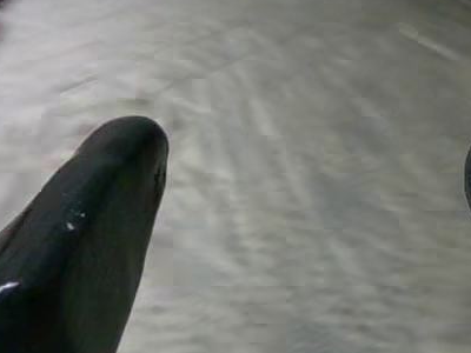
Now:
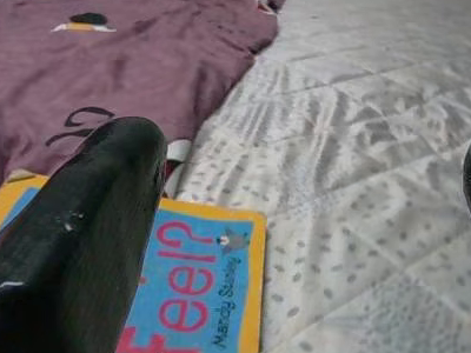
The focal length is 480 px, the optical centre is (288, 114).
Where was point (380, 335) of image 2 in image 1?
out of view
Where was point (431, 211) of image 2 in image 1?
hidden
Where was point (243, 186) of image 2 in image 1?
out of view
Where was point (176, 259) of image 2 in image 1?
out of view
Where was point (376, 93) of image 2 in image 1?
[97, 104]
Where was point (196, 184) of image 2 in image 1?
out of view
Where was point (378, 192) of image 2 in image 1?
hidden
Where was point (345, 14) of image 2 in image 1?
[88, 2]
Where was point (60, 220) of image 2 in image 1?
on the gripper
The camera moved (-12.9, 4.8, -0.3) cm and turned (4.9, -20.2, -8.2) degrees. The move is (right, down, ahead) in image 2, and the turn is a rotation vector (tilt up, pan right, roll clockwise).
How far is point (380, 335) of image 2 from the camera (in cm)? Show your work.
In image 1: out of view, so can't triangulate
Estimated depth ≈ 27.8 cm
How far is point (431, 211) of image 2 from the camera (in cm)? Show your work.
In image 1: hidden, so can't triangulate
Estimated depth ≈ 39.1 cm
